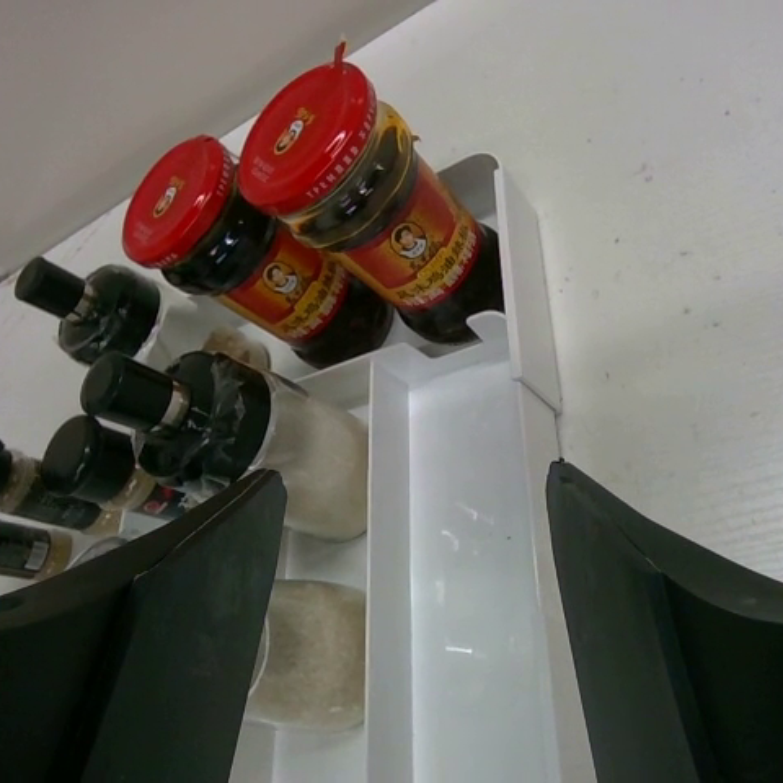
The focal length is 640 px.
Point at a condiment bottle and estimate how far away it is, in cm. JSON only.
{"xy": [331, 163], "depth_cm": 22.9}
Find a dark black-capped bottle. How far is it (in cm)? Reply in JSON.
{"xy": [90, 457], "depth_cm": 29.6}
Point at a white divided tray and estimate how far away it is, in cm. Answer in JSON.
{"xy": [470, 667], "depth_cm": 26.9}
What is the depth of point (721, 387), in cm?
25.9
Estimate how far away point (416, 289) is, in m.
0.292
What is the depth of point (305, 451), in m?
0.278
